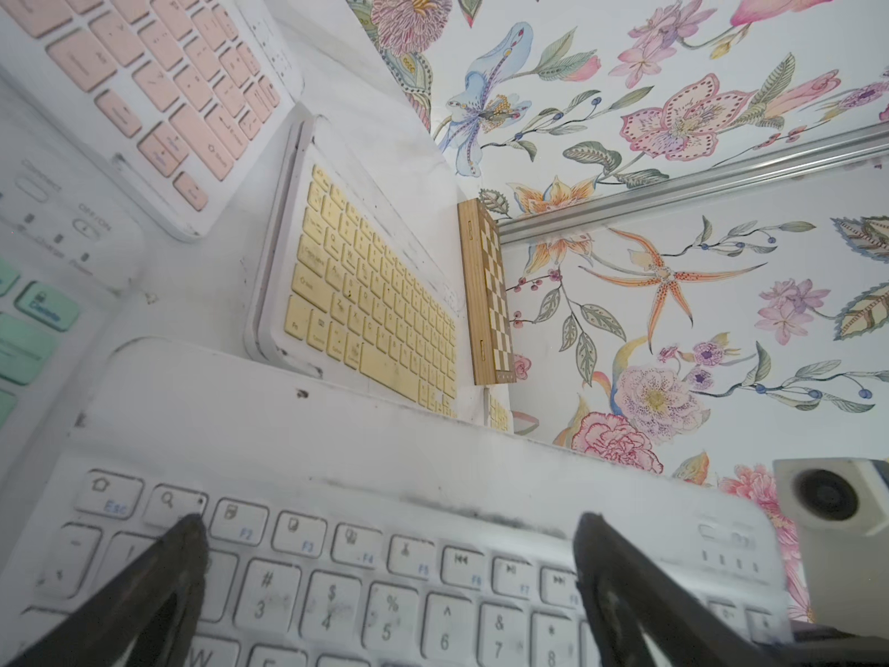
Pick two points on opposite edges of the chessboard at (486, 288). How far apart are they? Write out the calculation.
Real size ~ 23.7 cm
Edge pixels: (478, 200), (495, 383)
Size in pixels = sqrt((495 - 478)**2 + (383 - 200)**2) = 184 px
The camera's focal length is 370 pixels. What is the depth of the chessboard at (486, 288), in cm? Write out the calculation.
Depth = focal length * real size / size in pixels = 370 * 23.7 / 184 = 47.7 cm
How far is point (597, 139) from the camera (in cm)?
56.2
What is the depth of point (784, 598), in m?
0.150
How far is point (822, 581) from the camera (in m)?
0.175
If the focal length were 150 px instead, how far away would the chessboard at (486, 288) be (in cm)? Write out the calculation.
Depth = focal length * real size / size in pixels = 150 * 23.7 / 184 = 19.3 cm
